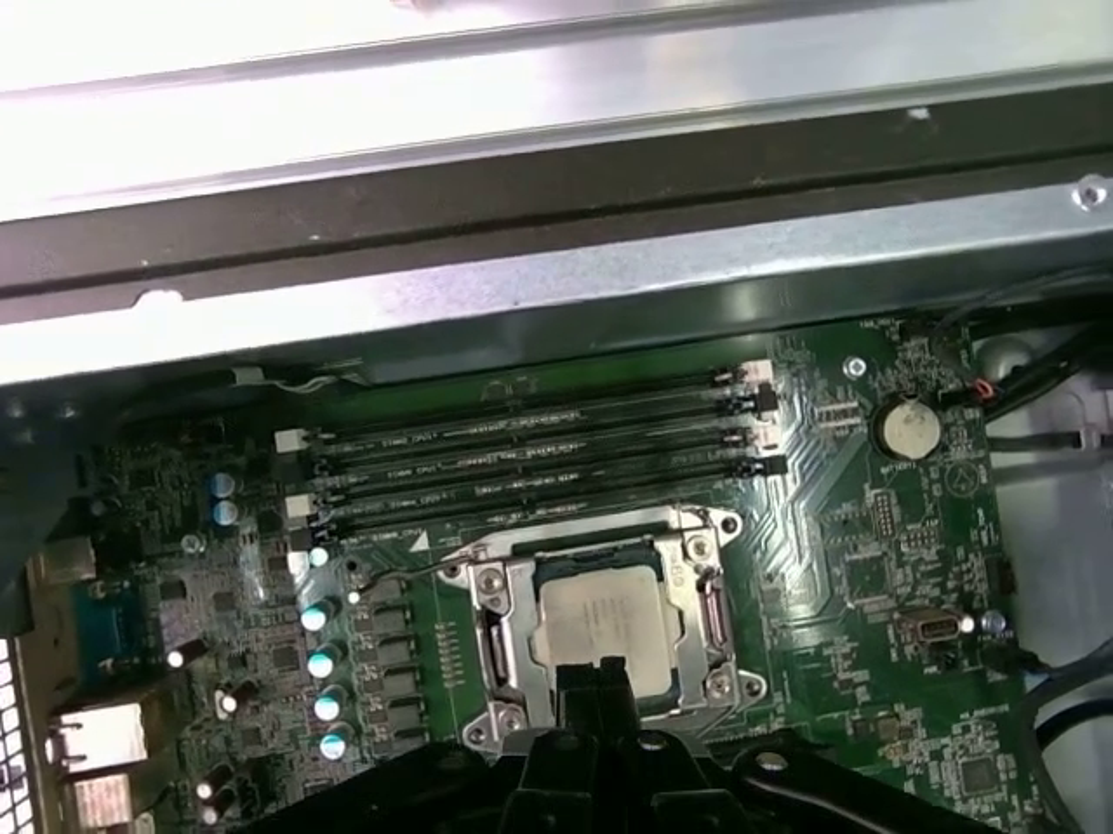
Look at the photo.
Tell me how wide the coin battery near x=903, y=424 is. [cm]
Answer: 2.3 centimeters
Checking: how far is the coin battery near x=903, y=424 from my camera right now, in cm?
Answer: 23.2 centimeters
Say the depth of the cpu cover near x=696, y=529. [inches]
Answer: 9.0 inches
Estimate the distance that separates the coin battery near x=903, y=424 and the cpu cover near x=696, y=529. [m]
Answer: 0.079 meters
